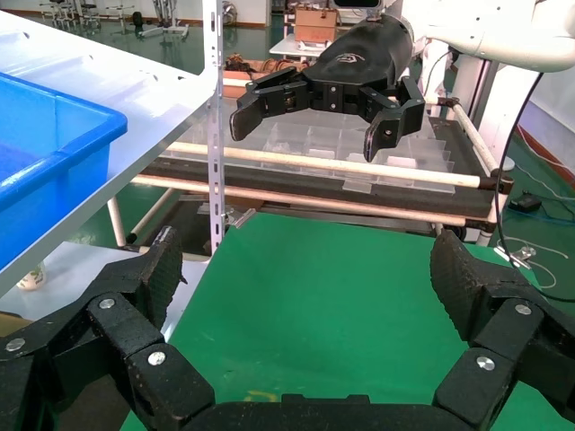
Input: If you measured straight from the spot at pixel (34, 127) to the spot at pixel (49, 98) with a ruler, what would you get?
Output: 3.8 centimetres
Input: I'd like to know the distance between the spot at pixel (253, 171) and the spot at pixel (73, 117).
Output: 74.0 centimetres
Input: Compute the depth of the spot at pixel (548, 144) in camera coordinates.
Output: 297.4 centimetres
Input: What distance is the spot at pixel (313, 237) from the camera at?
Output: 78.0 centimetres
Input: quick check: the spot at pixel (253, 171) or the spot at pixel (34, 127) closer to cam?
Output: The spot at pixel (34, 127)
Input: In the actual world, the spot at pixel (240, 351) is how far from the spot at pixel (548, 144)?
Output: 326.8 centimetres
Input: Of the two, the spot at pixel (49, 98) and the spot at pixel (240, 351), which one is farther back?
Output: The spot at pixel (240, 351)
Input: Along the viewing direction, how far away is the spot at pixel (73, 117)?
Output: 35.0 centimetres
